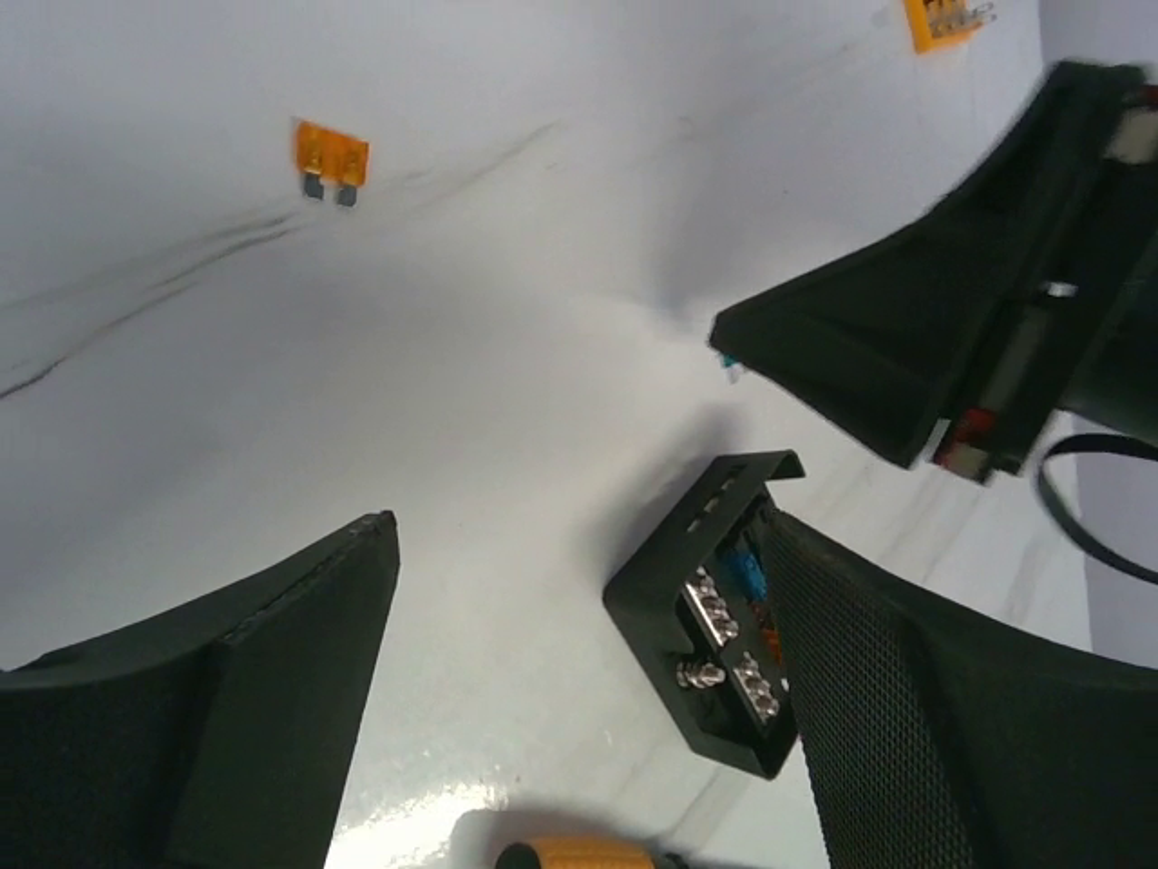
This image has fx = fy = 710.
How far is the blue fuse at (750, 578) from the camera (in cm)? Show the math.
Actual size: about 2.0 cm
Edges: (734, 550), (763, 600)
Size in pixels = sqrt((763 - 734)^2 + (600 - 550)^2) = 58 px
Depth = focal length * actual size / size in pixels = 710 * 2.0 / 58 = 24.5 cm
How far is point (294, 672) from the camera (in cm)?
9.8
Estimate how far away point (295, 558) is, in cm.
11.4
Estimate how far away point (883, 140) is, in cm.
40.4
